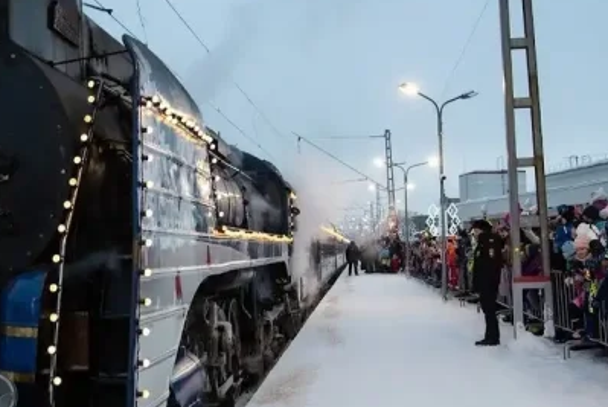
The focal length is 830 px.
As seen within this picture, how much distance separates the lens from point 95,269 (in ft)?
14.6

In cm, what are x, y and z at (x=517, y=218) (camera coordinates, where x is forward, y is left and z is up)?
(1280, -315, -23)

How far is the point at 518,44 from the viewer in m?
12.5

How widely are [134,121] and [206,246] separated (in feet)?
6.27

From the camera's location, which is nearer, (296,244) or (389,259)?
(296,244)

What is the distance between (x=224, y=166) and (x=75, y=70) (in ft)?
12.8

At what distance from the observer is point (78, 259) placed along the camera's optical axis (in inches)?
172

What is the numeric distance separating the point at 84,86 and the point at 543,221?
860cm

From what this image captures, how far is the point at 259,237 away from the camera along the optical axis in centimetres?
905

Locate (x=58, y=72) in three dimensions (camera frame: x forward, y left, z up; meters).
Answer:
(4.47, 1.36, 0.73)

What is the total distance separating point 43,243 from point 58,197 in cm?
24

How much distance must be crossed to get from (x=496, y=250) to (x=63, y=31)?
9.28 metres

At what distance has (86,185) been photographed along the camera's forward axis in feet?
14.4

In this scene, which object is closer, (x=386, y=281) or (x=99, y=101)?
(x=99, y=101)

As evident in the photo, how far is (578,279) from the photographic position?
35.7ft

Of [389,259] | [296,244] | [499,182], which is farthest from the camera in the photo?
[499,182]

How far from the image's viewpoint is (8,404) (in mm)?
3564

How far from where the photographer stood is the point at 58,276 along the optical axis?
395 cm

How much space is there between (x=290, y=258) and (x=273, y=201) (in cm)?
148

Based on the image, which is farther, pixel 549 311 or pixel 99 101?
pixel 549 311

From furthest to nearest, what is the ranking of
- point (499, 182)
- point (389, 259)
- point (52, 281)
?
point (499, 182)
point (389, 259)
point (52, 281)

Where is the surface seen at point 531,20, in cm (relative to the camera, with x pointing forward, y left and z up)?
(1245, -324, 264)

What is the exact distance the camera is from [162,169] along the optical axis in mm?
4698
